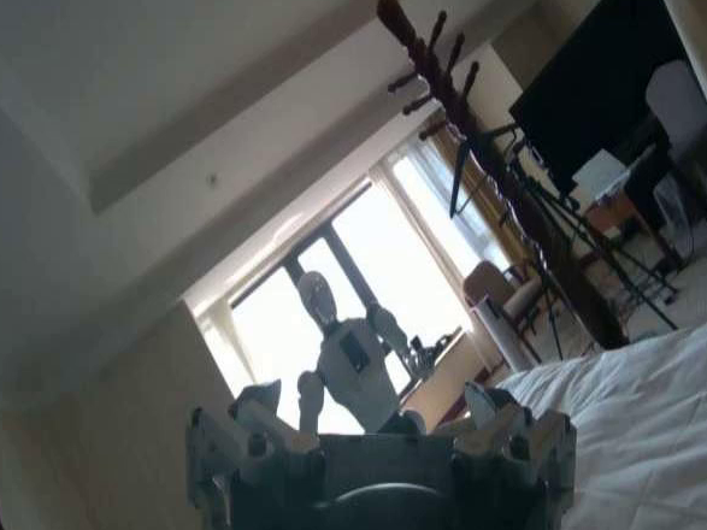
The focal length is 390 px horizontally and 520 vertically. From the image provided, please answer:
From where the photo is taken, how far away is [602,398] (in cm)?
92.6

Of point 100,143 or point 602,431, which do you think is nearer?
point 602,431

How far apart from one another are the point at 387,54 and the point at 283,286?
7.643 ft

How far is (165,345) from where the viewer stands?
3.340m

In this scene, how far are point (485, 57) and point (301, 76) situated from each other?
2.921 m

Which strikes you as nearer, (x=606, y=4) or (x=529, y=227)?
(x=529, y=227)

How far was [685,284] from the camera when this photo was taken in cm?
256.4

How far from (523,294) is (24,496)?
13.370 ft

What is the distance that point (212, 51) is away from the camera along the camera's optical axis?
2.352 meters

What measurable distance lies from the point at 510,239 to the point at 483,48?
72.13 inches

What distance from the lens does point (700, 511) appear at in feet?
1.762

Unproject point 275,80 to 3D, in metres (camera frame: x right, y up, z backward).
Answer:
(-0.559, 0.988, -2.771)

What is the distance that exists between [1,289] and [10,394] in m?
0.853

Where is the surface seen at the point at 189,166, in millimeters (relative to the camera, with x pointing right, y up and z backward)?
(-1130, 508, -2682)

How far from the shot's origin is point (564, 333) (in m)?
3.672

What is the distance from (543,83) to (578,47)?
398 mm

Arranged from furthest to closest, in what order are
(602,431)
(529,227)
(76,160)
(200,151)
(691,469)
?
(200,151) → (76,160) → (529,227) → (602,431) → (691,469)

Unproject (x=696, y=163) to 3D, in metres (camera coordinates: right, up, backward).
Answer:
(2.954, 0.657, -3.328)

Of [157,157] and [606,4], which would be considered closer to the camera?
[157,157]

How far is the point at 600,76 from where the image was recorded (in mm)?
3959

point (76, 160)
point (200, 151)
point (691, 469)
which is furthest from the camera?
point (200, 151)

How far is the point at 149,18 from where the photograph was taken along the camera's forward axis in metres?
1.944

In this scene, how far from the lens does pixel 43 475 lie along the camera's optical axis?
8.781ft
